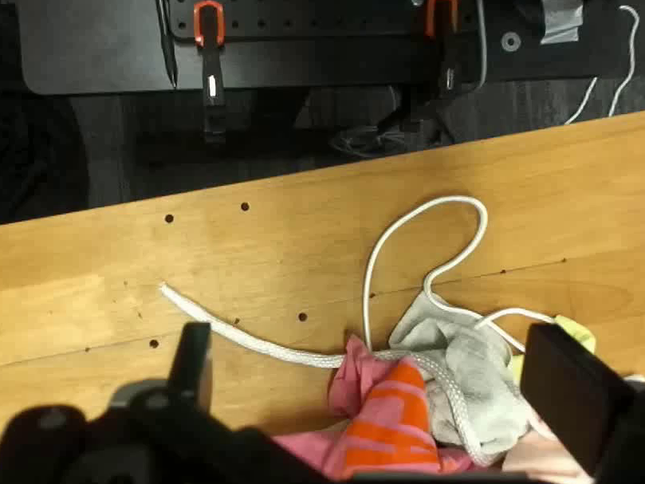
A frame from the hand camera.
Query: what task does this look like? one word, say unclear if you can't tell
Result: Unclear
Query: Estimate the distance from the camera to the grey-white cloth at (469, 359). I need it in centimeters.
Result: Close to 56.9 centimetres.
Query: Tell me if the spot at (496, 93) is nearer to the camera than 210 centimetres. True or false?
Result: true
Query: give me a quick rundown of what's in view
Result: A wooden tabletop with a few dark holes has white rope lying across it, next to a pile of pink, orange, grey and yellow cloth. Black gripper parts cover the bottom corners of the frame. Behind the table there's a dark surface with black and orange clamps and some loose cables.
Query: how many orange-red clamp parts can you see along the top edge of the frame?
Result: Two
Query: Let me know the depth of the spot at (14, 393). I need it in centimeters.
Result: It's about 57.5 centimetres away.
